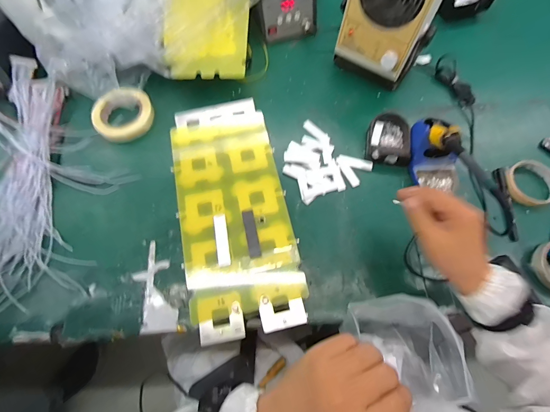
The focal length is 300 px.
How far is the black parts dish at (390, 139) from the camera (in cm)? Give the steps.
Endpoints: (388, 112), (388, 164)
Physical size: about 10.0 cm
Apparent size = 164 - 112 = 52 px
Distance from the camera = focal length * physical size / apparent size = 300 * 10.0 / 52 = 57.7 cm
